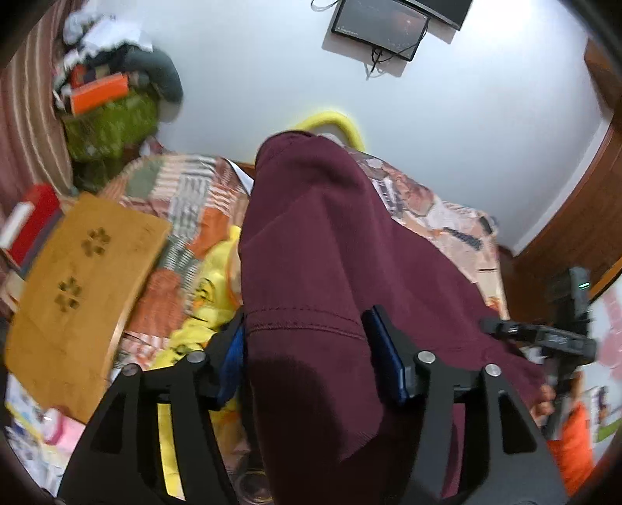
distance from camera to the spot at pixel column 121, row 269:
14 in
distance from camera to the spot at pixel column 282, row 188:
5 in
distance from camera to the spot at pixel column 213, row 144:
48 in
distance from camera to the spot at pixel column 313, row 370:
3 in
